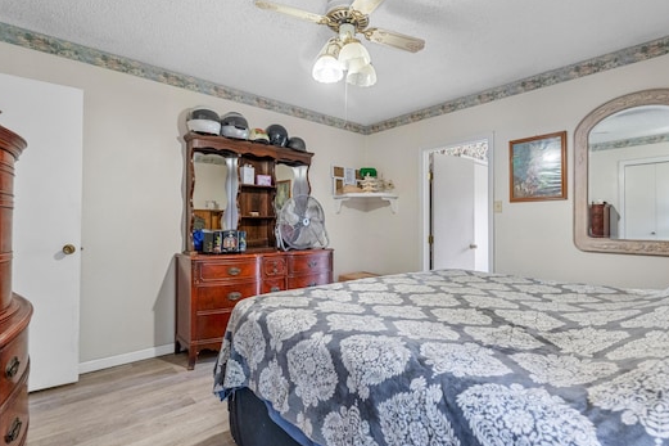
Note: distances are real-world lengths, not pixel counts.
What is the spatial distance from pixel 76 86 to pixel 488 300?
123 inches

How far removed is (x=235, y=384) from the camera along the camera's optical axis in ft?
4.97

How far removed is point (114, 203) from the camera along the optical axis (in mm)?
2769

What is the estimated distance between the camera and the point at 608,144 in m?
2.42

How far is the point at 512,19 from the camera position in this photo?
205 cm

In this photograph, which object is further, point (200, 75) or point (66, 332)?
point (200, 75)

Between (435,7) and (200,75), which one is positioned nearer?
(435,7)

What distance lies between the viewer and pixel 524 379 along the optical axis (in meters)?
0.75

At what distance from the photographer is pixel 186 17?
86.4 inches

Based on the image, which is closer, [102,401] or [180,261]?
[102,401]

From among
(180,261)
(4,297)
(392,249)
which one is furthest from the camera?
(392,249)

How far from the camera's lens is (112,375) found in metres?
2.59

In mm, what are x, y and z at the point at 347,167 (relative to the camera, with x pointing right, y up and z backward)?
(174, 683, -4203)

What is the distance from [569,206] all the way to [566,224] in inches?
5.8

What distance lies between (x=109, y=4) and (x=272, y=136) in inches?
60.1

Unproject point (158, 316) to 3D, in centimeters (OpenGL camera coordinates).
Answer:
(-146, -79, -295)

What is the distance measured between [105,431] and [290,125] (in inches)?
116

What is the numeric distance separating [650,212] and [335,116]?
3.07m

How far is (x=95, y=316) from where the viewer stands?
2.70 meters

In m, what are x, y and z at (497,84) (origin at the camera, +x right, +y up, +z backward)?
(1.49, 1.26, -3.00)

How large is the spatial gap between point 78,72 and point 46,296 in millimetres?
1594

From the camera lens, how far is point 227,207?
320cm

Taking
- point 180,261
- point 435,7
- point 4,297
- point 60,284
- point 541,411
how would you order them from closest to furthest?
point 541,411 → point 4,297 → point 435,7 → point 60,284 → point 180,261
